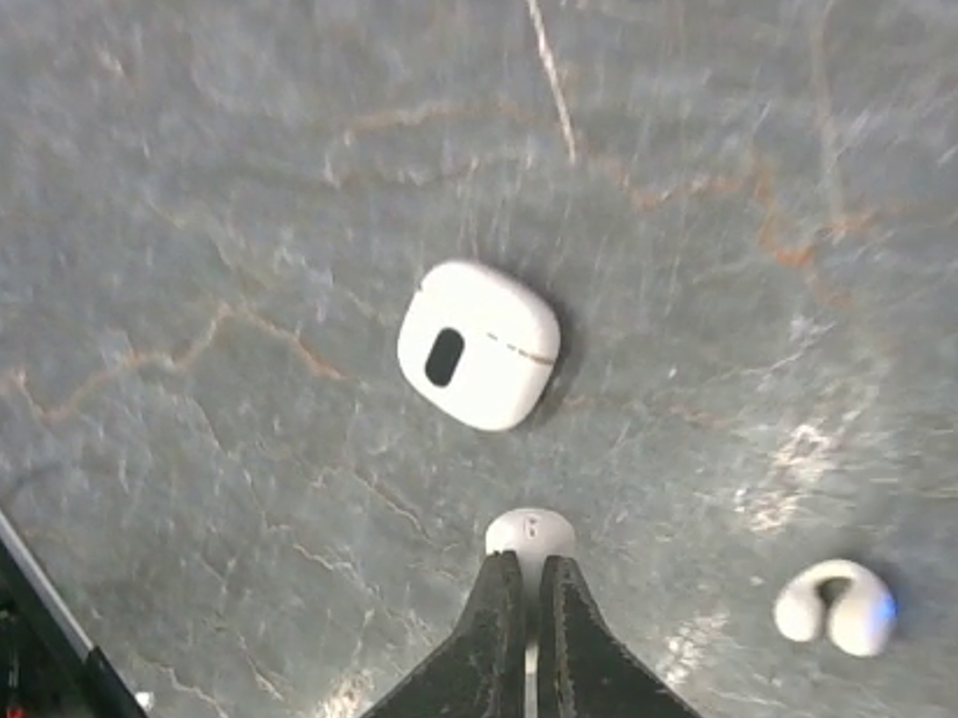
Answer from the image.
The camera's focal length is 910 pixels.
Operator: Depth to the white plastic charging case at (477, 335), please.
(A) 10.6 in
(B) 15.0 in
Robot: A
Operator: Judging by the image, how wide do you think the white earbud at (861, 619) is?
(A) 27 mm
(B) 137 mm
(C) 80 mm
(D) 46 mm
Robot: A
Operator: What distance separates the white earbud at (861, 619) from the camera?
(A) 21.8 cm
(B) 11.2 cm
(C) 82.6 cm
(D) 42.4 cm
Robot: A
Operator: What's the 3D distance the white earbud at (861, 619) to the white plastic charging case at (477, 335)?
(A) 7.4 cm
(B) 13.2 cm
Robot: B
